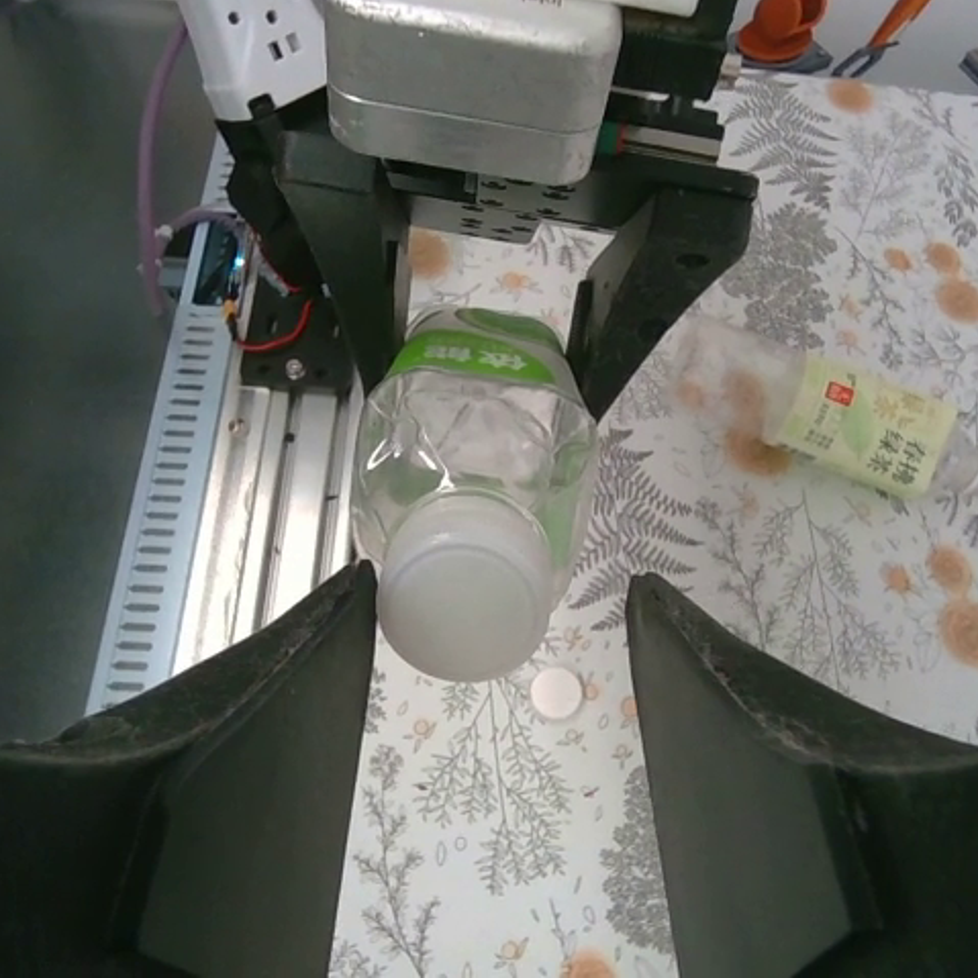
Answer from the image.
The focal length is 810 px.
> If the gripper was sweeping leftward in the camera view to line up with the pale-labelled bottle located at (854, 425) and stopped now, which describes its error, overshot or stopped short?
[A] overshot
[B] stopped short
A
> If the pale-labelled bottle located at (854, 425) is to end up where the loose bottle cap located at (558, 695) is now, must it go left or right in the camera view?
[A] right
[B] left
B
